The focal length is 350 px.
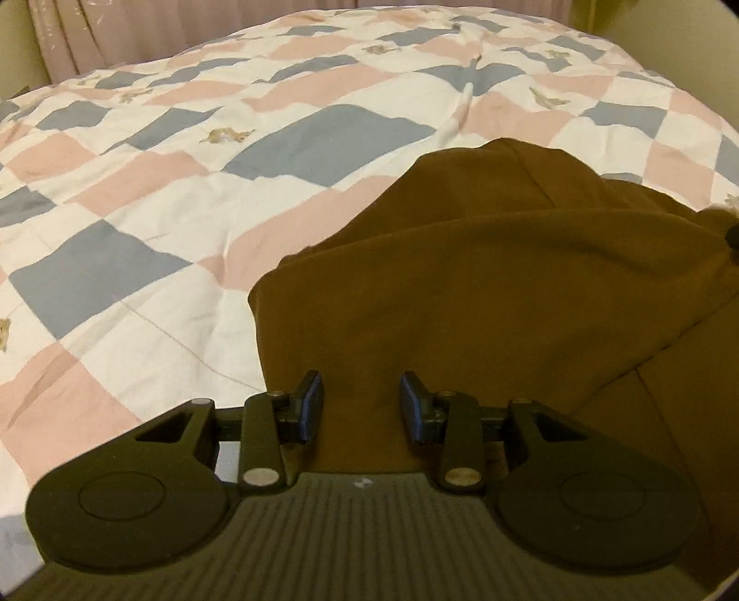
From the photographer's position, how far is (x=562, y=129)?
328 millimetres

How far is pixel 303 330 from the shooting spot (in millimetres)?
185

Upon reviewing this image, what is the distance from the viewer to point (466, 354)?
6.67 inches

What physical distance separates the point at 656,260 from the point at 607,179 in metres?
0.101

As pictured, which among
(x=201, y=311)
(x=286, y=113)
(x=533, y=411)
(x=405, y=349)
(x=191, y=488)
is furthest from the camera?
(x=286, y=113)

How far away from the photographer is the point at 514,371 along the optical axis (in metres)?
0.162

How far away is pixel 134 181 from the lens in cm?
29.8

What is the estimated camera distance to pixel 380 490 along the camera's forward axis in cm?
5.9

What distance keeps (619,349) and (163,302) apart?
301mm

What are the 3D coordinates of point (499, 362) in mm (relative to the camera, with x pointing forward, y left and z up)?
(165, -70, -33)

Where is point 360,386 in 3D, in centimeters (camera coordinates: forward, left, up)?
(16.4, 0.2, -4.3)

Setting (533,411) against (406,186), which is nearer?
(533,411)

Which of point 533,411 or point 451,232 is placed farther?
point 451,232

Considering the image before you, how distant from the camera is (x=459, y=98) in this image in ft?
1.144

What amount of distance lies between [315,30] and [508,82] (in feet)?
1.511

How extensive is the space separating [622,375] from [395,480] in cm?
17.1

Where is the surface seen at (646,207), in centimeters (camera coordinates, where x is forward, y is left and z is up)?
(23.0, -26.1, 8.2)

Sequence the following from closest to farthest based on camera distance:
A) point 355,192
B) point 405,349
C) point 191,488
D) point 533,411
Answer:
point 191,488 < point 533,411 < point 405,349 < point 355,192

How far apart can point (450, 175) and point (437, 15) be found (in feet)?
2.376

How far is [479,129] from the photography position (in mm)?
320

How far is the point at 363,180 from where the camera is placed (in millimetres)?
275

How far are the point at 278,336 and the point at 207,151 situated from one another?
260 mm
